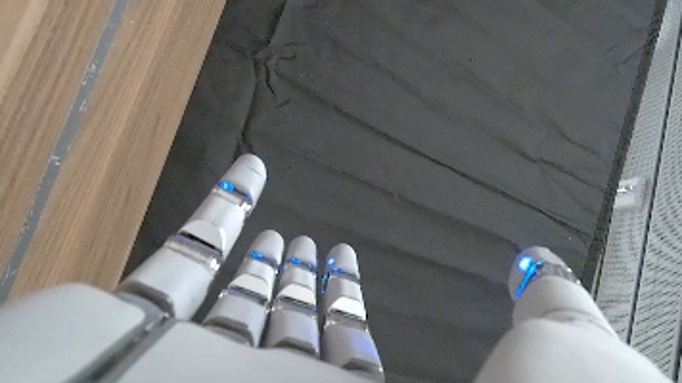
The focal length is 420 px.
The spot at <351, 203> is how far from the camera? A rough figure will do. Write numbers in words.
seven hundred forty-four millimetres
Does the spot at <589, 108> or the spot at <619, 292> sit farther from the camera?
the spot at <619, 292>
Looking at this photo, what's the depth of the spot at <22, 112>? A rough figure will do. Write numbers in words.
two hundred fifty-two millimetres
Could you estimate how far the spot at <412, 106> is from the camera? A rough figure will do. Write numbers in words.
eight hundred seven millimetres
Camera distance of the spot at <307, 69>? A rough figure will do. Write numbers in words.
seven hundred forty-four millimetres
how far away is the spot at <418, 150> from the camera in this shot
A rough figure will do. Write numbers in words.
seven hundred ninety-eight millimetres
